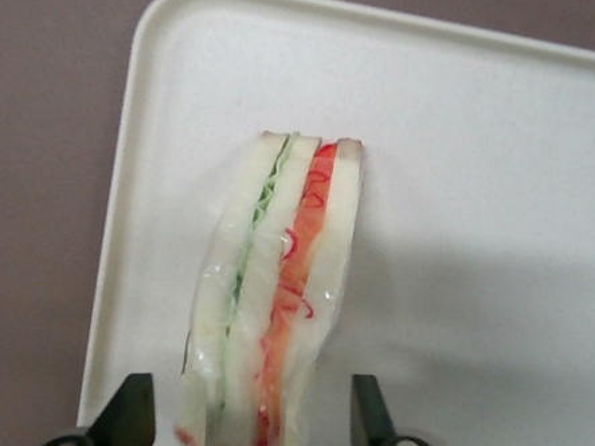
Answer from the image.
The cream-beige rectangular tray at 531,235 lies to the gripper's right.
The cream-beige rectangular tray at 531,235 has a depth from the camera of 9 inches.
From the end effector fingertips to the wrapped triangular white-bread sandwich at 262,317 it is 1 inch.
